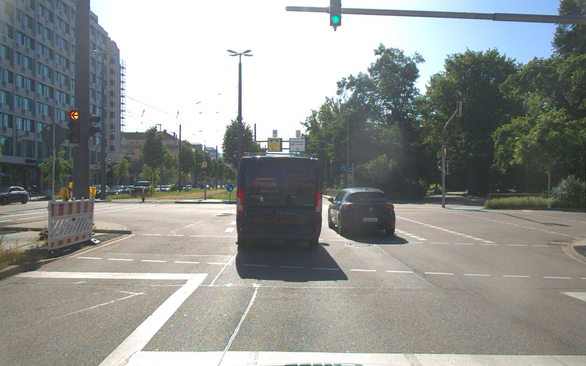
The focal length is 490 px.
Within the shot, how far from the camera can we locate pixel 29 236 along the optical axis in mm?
13752

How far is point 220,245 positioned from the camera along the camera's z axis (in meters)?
12.5

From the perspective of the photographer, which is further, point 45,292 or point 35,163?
point 35,163

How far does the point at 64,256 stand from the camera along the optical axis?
10.2m

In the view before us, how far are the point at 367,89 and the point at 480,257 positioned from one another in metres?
55.3

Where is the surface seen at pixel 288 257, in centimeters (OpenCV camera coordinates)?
(-19, 159, 1055)

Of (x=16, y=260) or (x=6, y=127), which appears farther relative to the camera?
(x=6, y=127)

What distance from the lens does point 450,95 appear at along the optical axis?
6321 centimetres

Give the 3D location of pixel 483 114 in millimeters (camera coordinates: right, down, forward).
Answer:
(21988, -7403, 58454)

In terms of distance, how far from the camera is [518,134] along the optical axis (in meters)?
39.9

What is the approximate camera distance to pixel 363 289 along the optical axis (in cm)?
765

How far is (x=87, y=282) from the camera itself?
25.7 ft

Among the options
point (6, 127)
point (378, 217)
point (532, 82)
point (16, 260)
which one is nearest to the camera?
point (16, 260)

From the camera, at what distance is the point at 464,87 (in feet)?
212

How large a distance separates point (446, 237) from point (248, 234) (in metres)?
6.87

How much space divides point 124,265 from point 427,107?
5905cm

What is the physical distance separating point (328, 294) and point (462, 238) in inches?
347

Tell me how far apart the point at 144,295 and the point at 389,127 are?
54659 mm

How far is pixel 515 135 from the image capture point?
132 feet

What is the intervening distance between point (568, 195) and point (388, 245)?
76.1 ft

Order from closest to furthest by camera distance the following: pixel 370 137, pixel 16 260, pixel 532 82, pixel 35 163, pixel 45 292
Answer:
1. pixel 45 292
2. pixel 16 260
3. pixel 532 82
4. pixel 370 137
5. pixel 35 163

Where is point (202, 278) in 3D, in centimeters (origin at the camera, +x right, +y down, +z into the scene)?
(-160, 158, 830)

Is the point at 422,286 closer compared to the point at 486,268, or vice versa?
the point at 422,286
